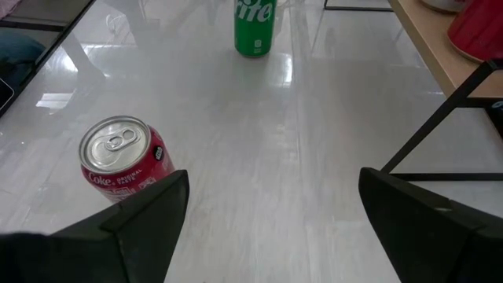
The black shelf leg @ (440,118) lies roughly 20.5 cm from the fingertips.
